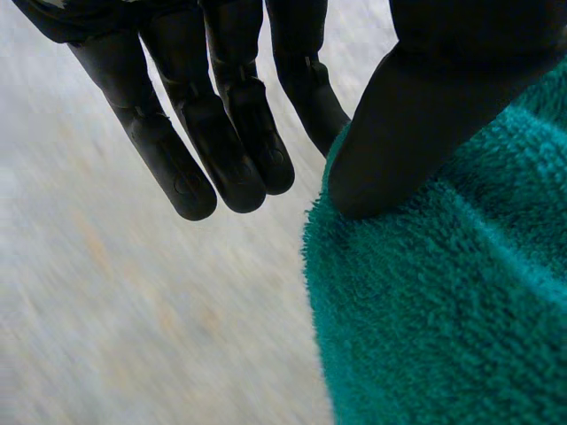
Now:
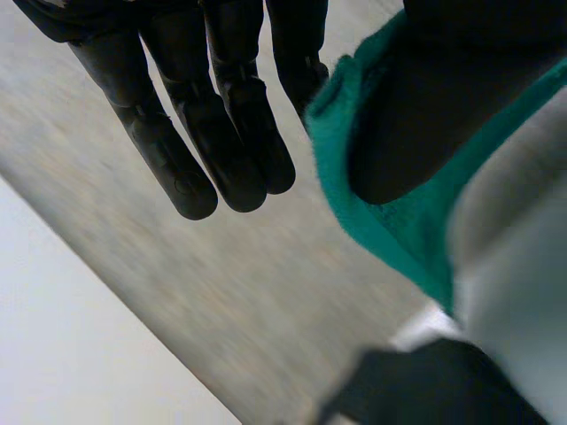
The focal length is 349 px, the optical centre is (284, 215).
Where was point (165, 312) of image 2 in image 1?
out of view
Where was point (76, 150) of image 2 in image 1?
[44, 334]
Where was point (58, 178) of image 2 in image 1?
[13, 359]
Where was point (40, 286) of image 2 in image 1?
out of view
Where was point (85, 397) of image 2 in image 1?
out of view
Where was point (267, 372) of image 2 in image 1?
out of view
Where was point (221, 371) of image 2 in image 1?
out of view
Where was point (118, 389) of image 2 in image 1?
out of view
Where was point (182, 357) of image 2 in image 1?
out of view
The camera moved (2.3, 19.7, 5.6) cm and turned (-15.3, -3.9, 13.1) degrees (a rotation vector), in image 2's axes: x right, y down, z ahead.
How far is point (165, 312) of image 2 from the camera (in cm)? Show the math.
Same point in image 1: out of view, so can't triangulate
Depth by eye: about 50.5 cm
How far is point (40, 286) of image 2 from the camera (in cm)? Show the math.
Same point in image 1: out of view, so can't triangulate
Depth by eye: about 48.6 cm
